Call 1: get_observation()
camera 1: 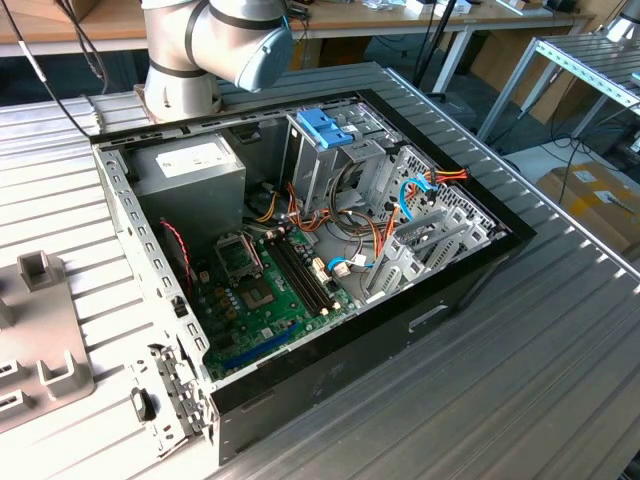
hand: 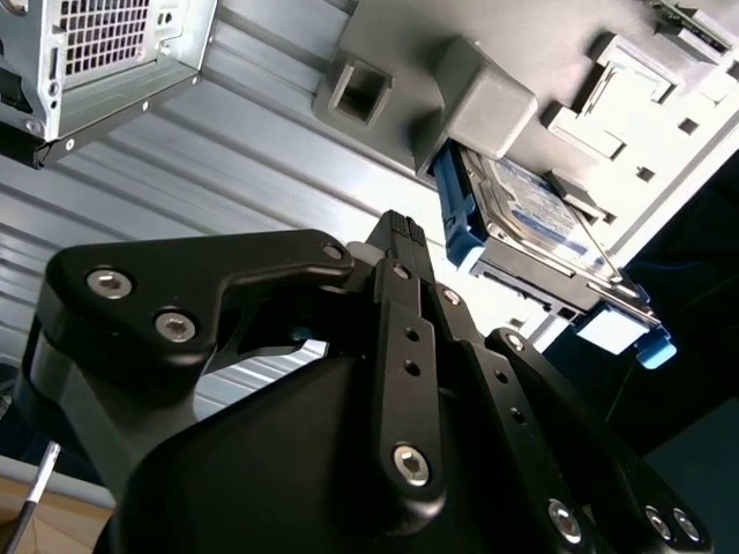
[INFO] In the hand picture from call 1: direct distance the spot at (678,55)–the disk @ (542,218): 152 millimeters
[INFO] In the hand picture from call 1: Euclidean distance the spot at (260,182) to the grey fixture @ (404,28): 152 millimeters
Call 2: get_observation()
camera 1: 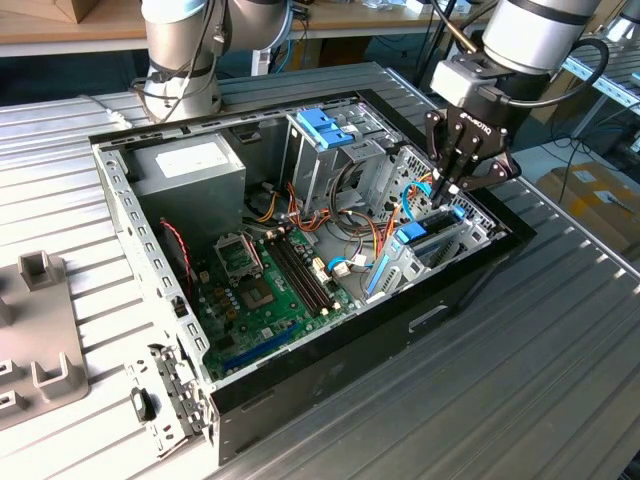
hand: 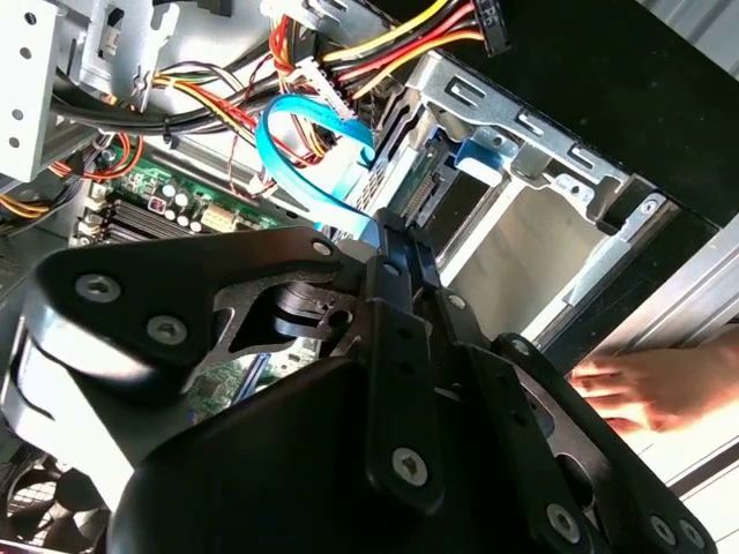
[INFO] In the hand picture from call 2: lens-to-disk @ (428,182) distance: 173 millimeters
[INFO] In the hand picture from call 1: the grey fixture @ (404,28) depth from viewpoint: 287 millimeters
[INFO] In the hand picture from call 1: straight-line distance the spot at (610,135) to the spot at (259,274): 296 millimeters
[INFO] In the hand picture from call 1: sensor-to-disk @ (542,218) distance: 246 millimeters
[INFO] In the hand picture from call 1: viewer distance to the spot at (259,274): 93 millimeters
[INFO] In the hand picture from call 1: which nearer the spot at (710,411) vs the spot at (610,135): The spot at (610,135)
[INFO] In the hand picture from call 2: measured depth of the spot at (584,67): 130 millimeters
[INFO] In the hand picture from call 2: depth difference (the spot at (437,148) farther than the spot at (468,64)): 38 millimeters
